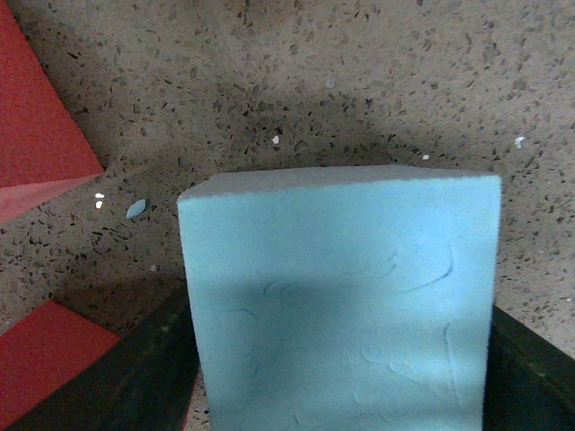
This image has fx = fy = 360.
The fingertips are 1.0 inches off the floor.
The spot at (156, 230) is 0.0 inches above the floor.
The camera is 4.7 inches above the floor.
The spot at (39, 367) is 1.1 inches above the floor.
